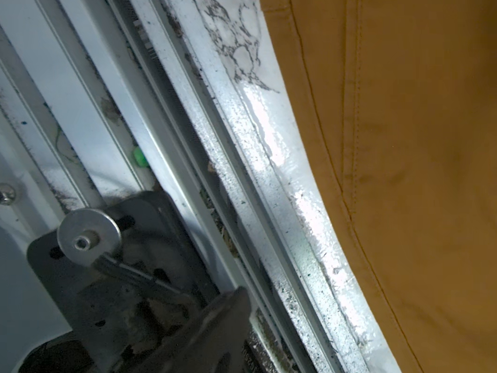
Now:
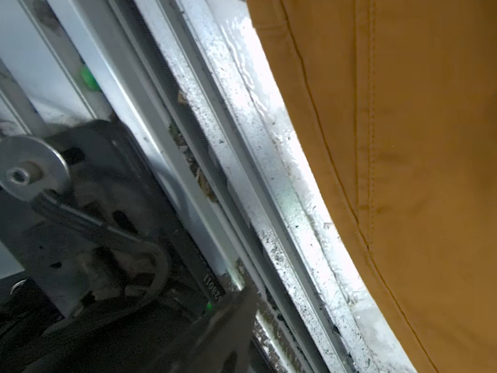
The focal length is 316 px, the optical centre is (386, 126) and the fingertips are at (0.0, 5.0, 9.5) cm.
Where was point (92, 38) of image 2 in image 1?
[144, 123]
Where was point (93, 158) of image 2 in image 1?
[141, 223]
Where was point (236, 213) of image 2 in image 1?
[255, 266]
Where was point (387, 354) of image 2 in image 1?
out of view
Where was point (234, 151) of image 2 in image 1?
[254, 210]
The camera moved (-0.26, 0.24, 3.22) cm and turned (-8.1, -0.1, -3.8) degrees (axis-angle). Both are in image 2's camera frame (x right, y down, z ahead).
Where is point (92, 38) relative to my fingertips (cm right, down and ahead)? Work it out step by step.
Same point in image 1: (144, 123)
Lens distortion: small
Corrected for the turn = (144, 123) rotated by (8.1, 0.1, 3.8) degrees = (143, 62)
Parallax in x = 143 - 92 = 51 px
Pixels from centre = 143 - 386 = -243 px
Depth = (focal length * move right - pixels from centre * move ahead) / parallax = (316 * (-0.26) - (-243) * 3.22) / 51 = (-82.16 - (-782.46)) / 51 = 700.3 / 51 = 13.7 cm
Right of the camera ≈ -12.8 cm
Down from the camera ≈ -3.6 cm
Offset = (right, down, depth) - fingertips = (-12.8, -3.6, 13.7) - (0.0, 5.0, 9.5) = (-12.8, -8.6, 4.2) cm
Between the fingers? no
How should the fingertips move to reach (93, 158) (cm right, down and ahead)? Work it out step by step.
Same point in image 1: (141, 223)
Lens distortion: small
Corrected for the turn = (141, 223) rotated by (8.1, 0.1, 3.8) degrees = (145, 160)
Parallax in x = 145 - 93 = 52 px
Pixels from centre = 145 - 386 = -241 px
Depth = (focal length * move right - pixels from centre * move ahead) / parallax = (316 * (-0.26) - (-241) * 3.22) / 52 = (-82.16 - (-776.02)) / 52 = 693.86 / 52 = 13.3 cm
Right of the camera = (x - centre x) * depth / focal length = (93 - 386) * 13.3 / 316 = -12.3 cm
Down from the camera = (y - centre y) * depth / focal length = (158 - 126) * 13.3 / 316 = 1.3 cm
Offset = (right, down, depth) - fingertips = (-12.3, 1.3, 13.3) - (0.0, 5.0, 9.5) = (-12.3, -3.7, 3.8) cm
Between the fingers? no
